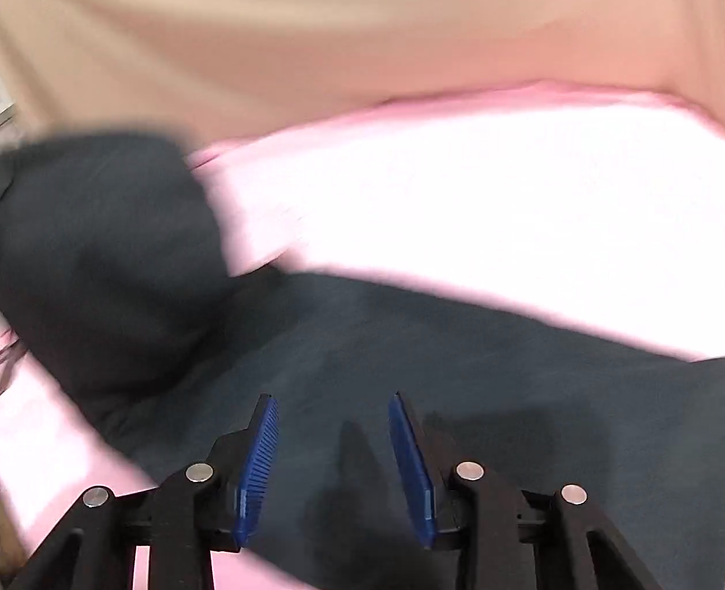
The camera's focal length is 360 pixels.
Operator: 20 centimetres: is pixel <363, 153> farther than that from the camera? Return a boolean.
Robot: true
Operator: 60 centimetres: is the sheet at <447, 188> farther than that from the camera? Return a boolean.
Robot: false
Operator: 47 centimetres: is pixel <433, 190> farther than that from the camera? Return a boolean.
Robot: false
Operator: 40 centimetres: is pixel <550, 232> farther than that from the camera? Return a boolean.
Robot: false
